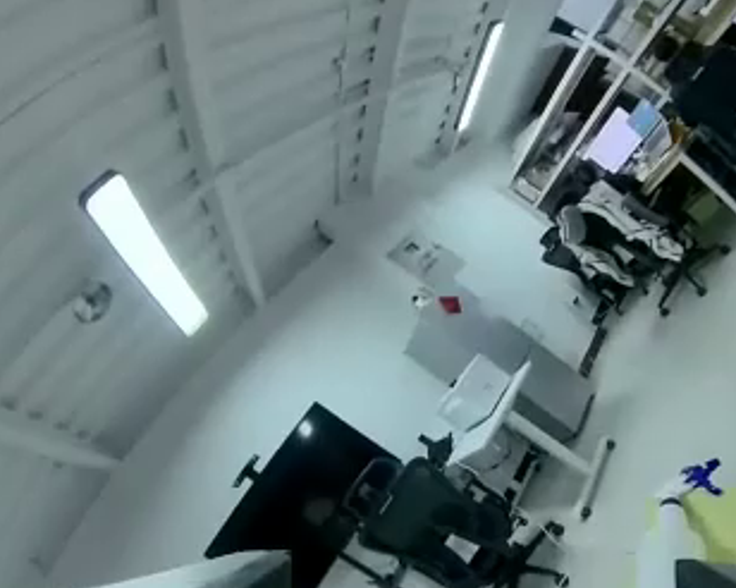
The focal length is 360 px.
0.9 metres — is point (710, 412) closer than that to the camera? no
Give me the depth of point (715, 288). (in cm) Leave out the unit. 188.9
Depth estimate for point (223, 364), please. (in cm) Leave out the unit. 304.9
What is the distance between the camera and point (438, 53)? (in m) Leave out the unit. 2.989
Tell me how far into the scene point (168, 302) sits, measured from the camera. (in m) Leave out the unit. 1.944
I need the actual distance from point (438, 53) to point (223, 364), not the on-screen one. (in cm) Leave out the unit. 312.9
